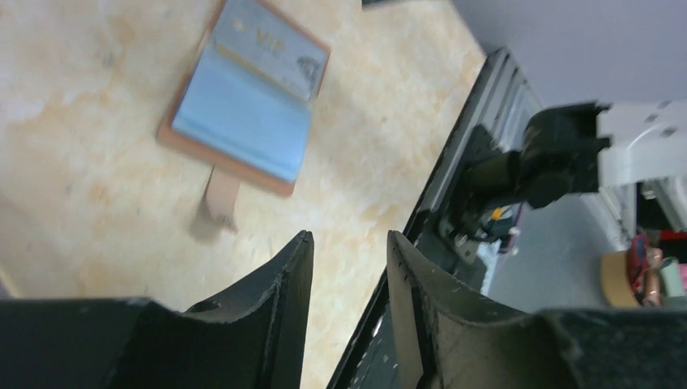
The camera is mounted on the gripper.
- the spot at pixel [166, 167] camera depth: 23.4 cm
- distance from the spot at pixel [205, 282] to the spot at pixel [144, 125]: 11.2 cm
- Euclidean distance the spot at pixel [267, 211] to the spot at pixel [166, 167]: 7.7 cm
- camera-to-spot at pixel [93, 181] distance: 20.7 cm
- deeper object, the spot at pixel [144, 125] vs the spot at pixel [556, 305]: The spot at pixel [556, 305]
